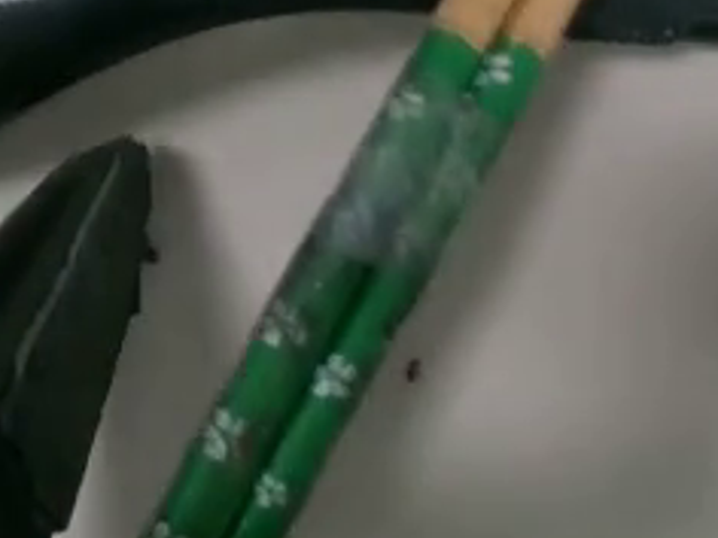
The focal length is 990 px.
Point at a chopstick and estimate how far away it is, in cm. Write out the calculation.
Location: (354, 281)
Edge pixels: (359, 154), (460, 210)
Size in pixels = √((460 − 359)² + (210 − 154)²) = 115 px
Real size ≈ 1.4 cm
Depth = focal length × real size / size in pixels = 990 × 1.4 / 115 = 12.1 cm
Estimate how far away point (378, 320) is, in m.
0.119
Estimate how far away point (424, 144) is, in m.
0.119
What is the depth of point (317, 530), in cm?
14.4
